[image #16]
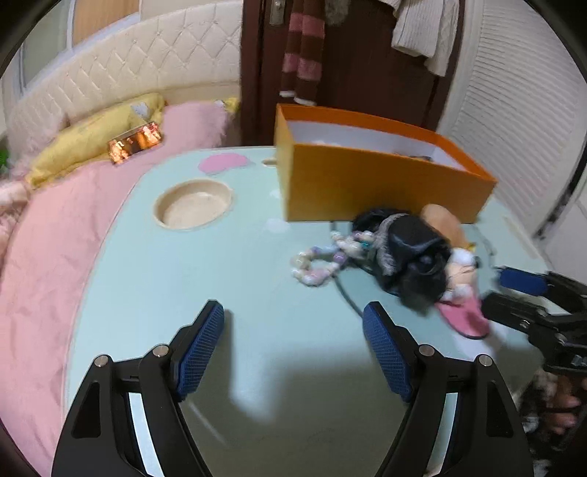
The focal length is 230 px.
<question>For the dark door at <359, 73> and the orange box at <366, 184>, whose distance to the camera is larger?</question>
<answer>The dark door.</answer>
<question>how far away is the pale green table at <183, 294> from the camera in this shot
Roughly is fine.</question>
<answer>13 centimetres.</answer>
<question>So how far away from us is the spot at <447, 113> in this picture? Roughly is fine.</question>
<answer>64 centimetres.</answer>
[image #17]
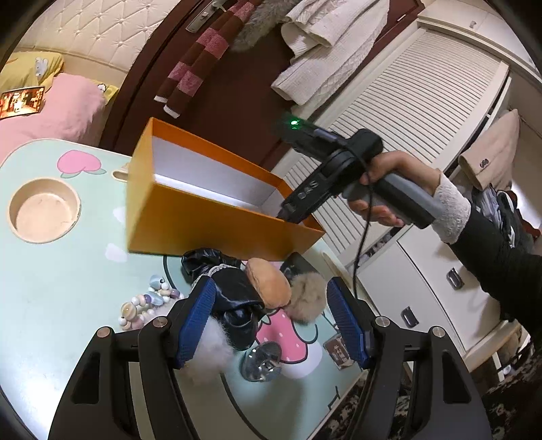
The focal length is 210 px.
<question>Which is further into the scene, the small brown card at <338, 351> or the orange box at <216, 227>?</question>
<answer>The small brown card.</answer>
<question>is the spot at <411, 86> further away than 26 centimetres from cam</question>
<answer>Yes.</answer>
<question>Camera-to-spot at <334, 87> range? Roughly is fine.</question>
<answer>71 centimetres.</answer>
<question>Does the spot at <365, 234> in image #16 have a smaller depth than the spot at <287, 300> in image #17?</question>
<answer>Yes.</answer>
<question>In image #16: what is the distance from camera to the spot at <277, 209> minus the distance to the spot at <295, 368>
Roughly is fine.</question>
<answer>9 centimetres.</answer>
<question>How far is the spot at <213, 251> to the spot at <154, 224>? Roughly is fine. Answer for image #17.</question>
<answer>5 centimetres.</answer>
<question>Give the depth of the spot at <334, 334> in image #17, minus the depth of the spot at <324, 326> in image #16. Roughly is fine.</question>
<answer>11 centimetres.</answer>
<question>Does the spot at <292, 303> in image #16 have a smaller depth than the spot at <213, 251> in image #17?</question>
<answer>Yes.</answer>
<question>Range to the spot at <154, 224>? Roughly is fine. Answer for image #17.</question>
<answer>13 centimetres.</answer>
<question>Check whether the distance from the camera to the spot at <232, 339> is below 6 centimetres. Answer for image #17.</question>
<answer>No.</answer>
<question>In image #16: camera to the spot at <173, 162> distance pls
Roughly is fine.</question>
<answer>25 centimetres.</answer>
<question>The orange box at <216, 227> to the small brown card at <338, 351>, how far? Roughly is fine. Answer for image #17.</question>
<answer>19 centimetres.</answer>
